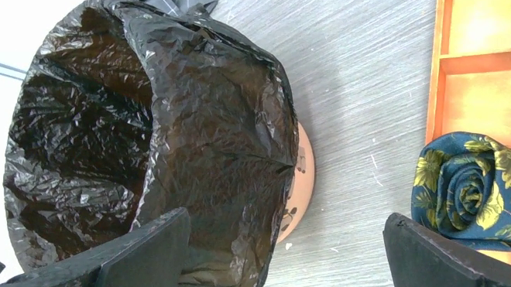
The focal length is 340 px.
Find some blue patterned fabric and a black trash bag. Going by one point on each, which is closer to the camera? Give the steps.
Blue patterned fabric: pixel (479, 175), depth ~ 27.6 cm
Black trash bag: pixel (180, 154), depth ~ 21.4 cm
Depths: 21.4 < 27.6
Answer: black trash bag
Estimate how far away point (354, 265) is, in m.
0.39
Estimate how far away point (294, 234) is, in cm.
43.1
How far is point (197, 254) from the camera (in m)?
0.25
